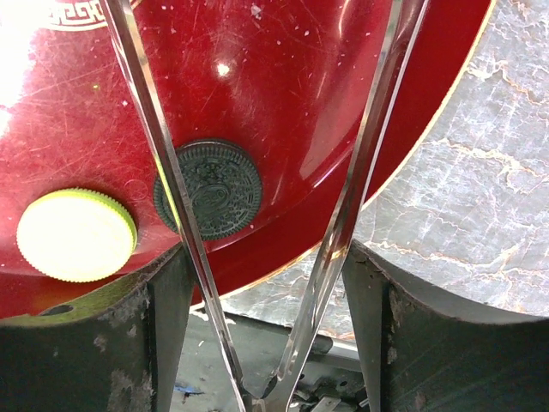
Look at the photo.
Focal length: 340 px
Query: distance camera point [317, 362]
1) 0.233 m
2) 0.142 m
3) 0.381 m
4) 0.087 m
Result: 1) 0.233 m
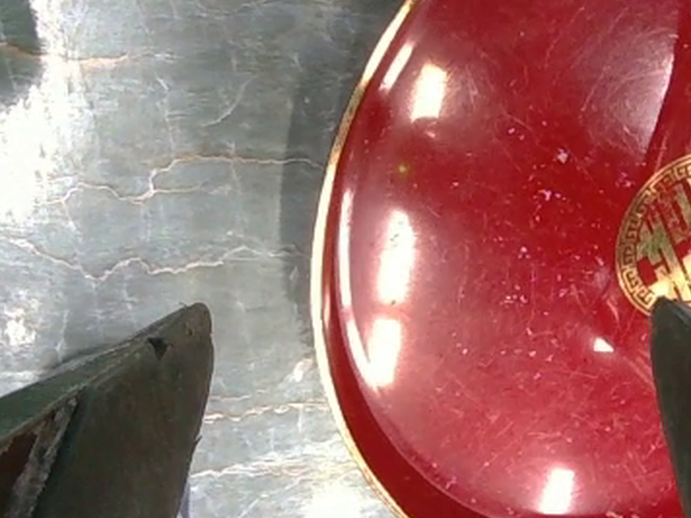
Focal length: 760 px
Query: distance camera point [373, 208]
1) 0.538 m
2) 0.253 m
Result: 2) 0.253 m
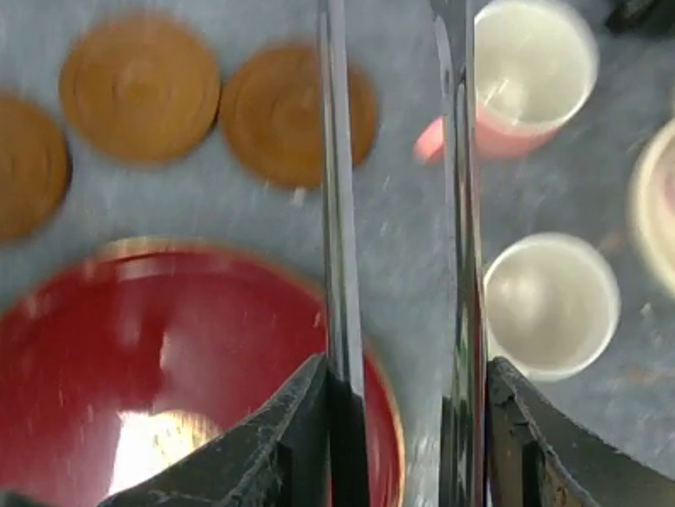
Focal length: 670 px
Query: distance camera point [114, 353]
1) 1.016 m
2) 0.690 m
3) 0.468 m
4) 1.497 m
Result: 3) 0.468 m
